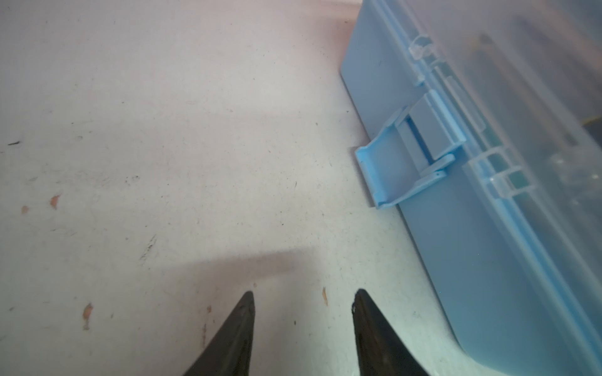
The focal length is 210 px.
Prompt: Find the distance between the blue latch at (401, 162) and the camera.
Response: 0.142m

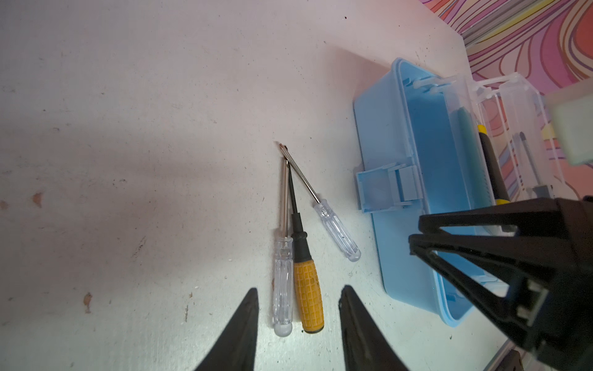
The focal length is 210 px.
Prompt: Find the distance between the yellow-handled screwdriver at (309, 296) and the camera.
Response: 0.181m

